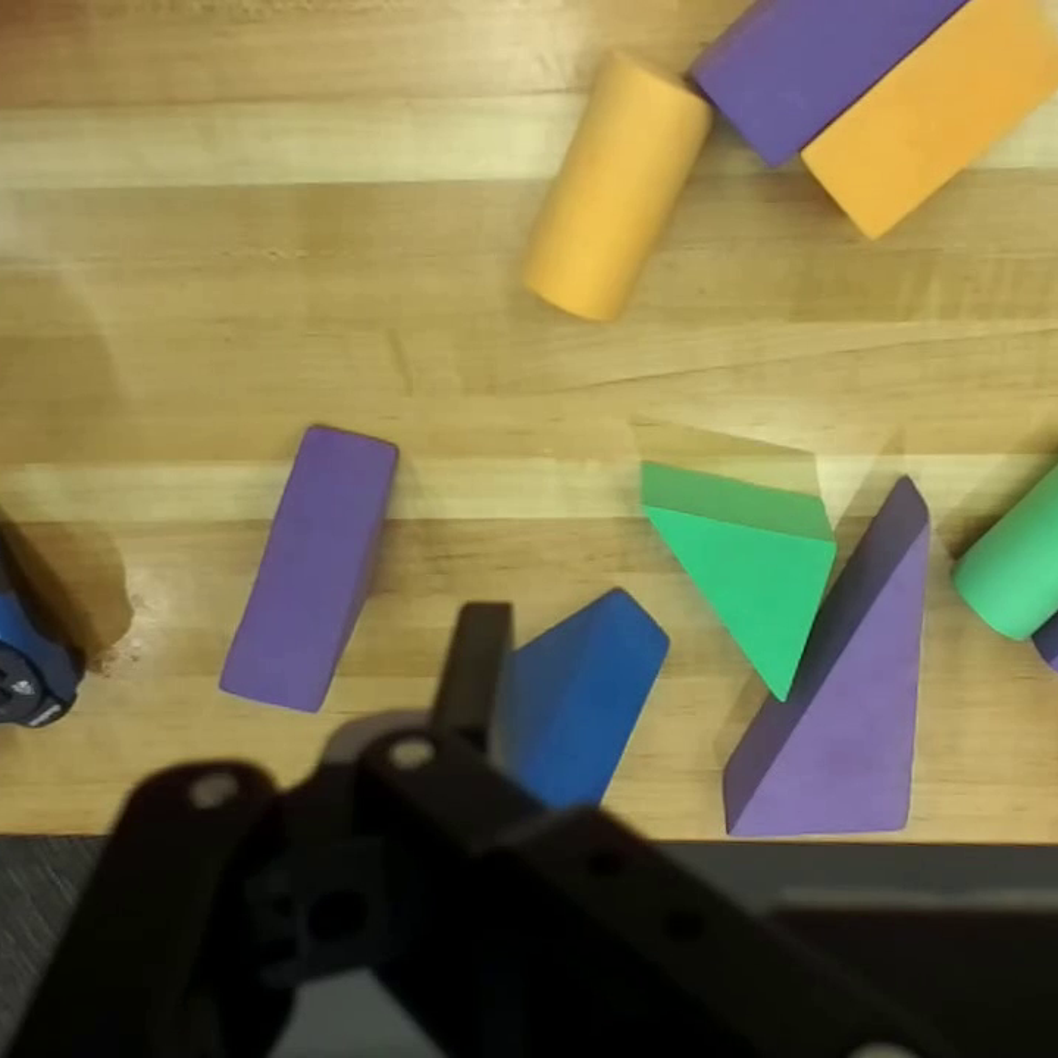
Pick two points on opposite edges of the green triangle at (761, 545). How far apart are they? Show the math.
Real span ~ 5.9 cm
Edges: (699, 590), (822, 502)
Span in the image = sqrt((822 - 699)**2 + (590 - 502)**2) = 151 px
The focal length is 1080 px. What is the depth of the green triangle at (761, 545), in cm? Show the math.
Distance = focal length * real span / span in the image = 1080 * 5.9 / 151 = 42.2 cm
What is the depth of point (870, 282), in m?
0.381
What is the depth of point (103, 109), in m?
0.360
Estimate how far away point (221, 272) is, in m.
0.386
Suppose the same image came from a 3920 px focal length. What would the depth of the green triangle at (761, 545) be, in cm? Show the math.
Distance = focal length * real span / span in the image = 3920 * 5.9 / 151 = 153.2 cm
